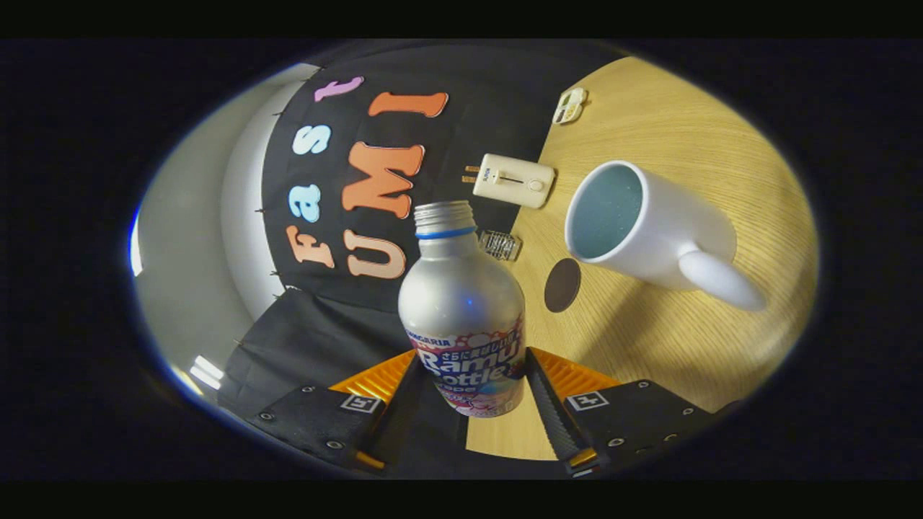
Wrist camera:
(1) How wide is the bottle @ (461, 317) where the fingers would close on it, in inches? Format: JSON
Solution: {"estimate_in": 2.4}
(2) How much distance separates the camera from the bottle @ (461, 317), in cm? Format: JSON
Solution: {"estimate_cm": 10.0}
